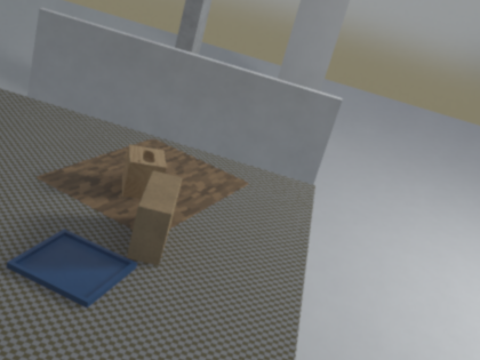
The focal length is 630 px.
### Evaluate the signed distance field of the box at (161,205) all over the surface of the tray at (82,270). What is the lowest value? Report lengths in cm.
1.3

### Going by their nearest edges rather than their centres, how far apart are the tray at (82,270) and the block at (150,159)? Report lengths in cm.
19.2

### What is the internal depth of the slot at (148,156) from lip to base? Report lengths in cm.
1.6

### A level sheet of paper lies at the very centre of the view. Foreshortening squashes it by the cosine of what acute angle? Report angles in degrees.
67

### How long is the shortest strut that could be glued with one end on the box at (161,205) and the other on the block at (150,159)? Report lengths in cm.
7.4

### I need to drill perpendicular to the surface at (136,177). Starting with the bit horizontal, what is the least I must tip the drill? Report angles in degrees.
0

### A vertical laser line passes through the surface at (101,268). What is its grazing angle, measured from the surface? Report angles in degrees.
90

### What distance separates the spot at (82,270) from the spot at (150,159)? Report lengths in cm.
35.0

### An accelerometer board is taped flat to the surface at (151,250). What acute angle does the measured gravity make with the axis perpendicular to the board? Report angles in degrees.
90

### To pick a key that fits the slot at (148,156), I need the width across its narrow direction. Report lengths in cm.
2.3

